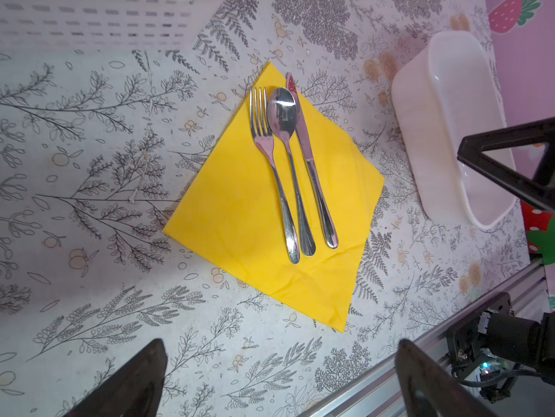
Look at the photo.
**Along the approach vector, what's the offset from the TCP to the fork at pixel (264, 138)? Report lengths in mm. No need to be exact. Digits only.**
186

**Give the sideways, vertical and forward/back distances from the fingertips to the tray at pixel (414, 124). Report lengths in mm. No need to be exact.**
right by 178; up by 52; forward by 262

**Q: lateral offset of the fork at pixel (264, 138) from the end effector's fingertips. Report lengths in mm. No need to be exact.**
left by 15

**Robot self-check: advance 200 mm in gripper direction; still short of the paper napkin at pixel (239, 216)? True or false?**
False.

